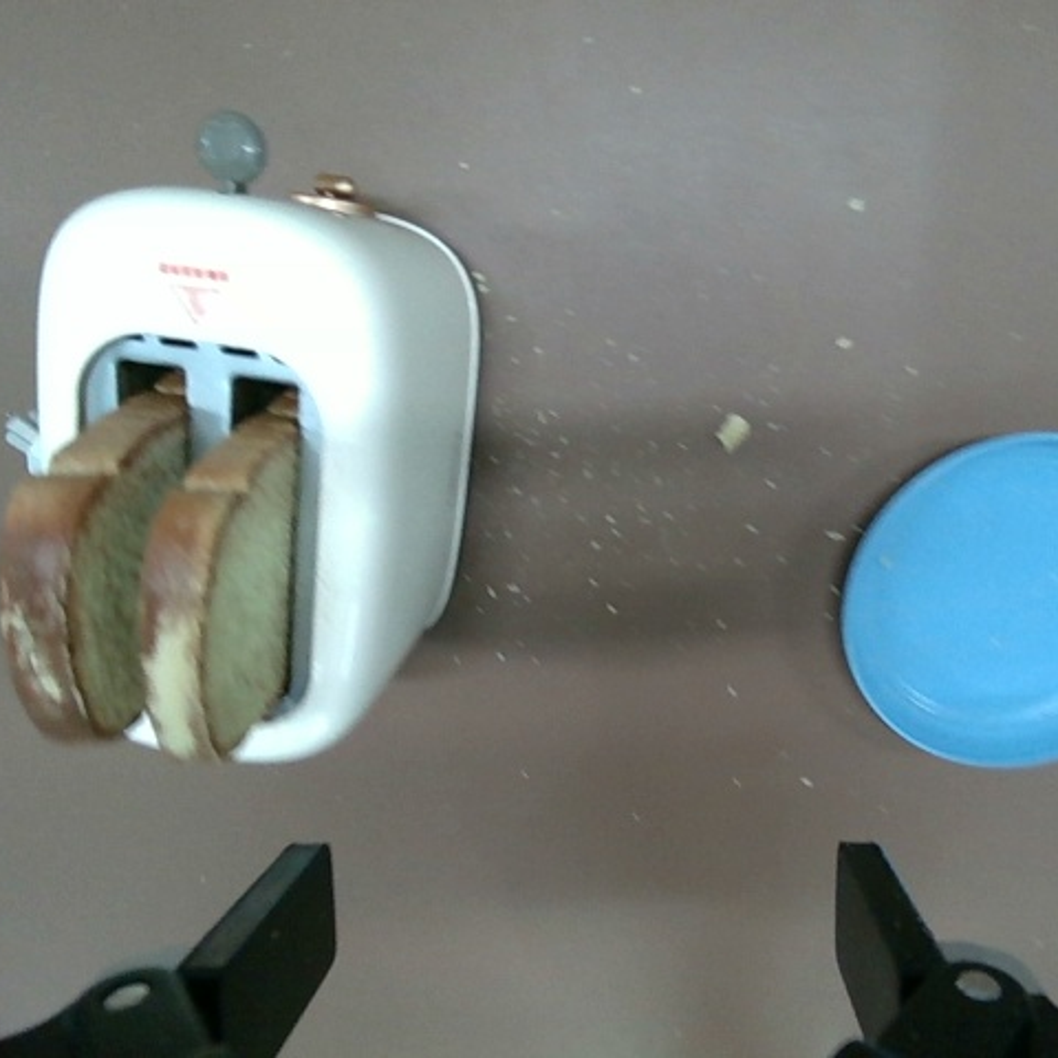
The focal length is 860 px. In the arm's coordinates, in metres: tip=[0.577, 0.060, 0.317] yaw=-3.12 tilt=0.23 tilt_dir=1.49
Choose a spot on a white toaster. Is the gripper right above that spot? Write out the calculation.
White toaster: at (318, 296)
Going straight down, the gripper lands at: (635, 466)
Error right in the image ≈ -0.103 m
Error up in the image ≈ 0.101 m
Image right, in the arm's axes = (cos(yaw), sin(yaw)) = (cos(-3.12), sin(-3.12)) = (-1.000, -0.022)
Image up, in the arm's axes = (-sin(yaw), cos(yaw)) = (0.022, -1.000)
Move = error right × image right + error up × image up = -0.103 × (-1.000, -0.022) + 0.101 × (0.022, -1.000) = (0.105, -0.099) m
New position = tip + move = (0.577, 0.060) + (0.105, -0.099) = (0.682, -0.039) m
Distance to move = √(0.105² + (-0.099)²) = 0.144 m
Lined up (within 0.02 m)? 0.144 ≥ 0.02, so no
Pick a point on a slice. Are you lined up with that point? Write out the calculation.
Slice: at (217, 578)
Going straight down, the gripper lands at: (635, 466)
Error right in the image ≈ -0.121 m
Error up in the image ≈ 0.022 m (measured in the arm's xy plane; from this camera angle, the point appears below the landing spot)
Image right, in the arm's axes = (cos(yaw), sin(yaw)) = (cos(-3.12), sin(-3.12)) = (-1.000, -0.022)
Image up, in the arm's axes = (-sin(yaw), cos(yaw)) = (0.022, -1.000)
Move = error right × image right + error up × image up = -0.121 × (-1.000, -0.022) + 0.022 × (0.022, -1.000) = (0.121, -0.019) m
New position = tip + move = (0.577, 0.060) + (0.121, -0.019) = (0.698, 0.041) m
Distance to move = √(0.121² + (-0.019)²) = 0.122 m
Lined up (within 0.02 m)? 0.122 ≥ 0.02, so no
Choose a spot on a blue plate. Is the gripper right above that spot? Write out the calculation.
Blue plate: at (1023, 585)
Going straight down, the gripper lands at: (635, 466)
Error right in the image ≈ 0.220 m
Error up in the image ≈ -0.073 m
Image right, in the arm's axes = (cos(yaw), sin(yaw)) = (cos(-3.12), sin(-3.12)) = (-1.000, -0.022)
Image up, in the arm's axes = (-sin(yaw), cos(yaw)) = (0.022, -1.000)
Move = error right × image right + error up × image up = 0.220 × (-1.000, -0.022) + (-0.073) × (0.022, -1.000) = (-0.222, 0.068) m
New position = tip + move = (0.577, 0.060) + (-0.222, 0.068) = (0.355, 0.128) m
Distance to move = √((-0.222)² + 0.068²) = 0.232 m
Lined up (within 0.02 m)? 0.232 ≥ 0.02, so no
